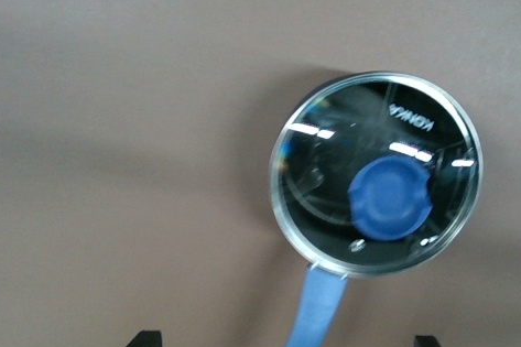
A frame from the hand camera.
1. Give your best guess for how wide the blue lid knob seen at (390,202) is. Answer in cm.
5.5
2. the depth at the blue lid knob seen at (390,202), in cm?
30.2
